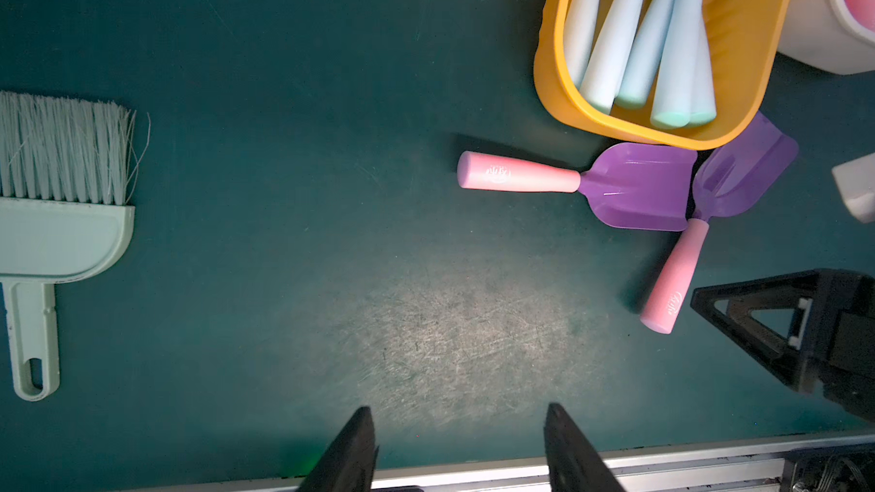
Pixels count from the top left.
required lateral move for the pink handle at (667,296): right
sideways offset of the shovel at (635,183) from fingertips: right: 15 centimetres
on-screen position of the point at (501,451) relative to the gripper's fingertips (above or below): below
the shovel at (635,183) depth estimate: 28 centimetres
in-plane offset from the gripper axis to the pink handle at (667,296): right: 18 centimetres, down: 10 centimetres
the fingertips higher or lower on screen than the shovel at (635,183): lower
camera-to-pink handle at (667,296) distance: 29 centimetres
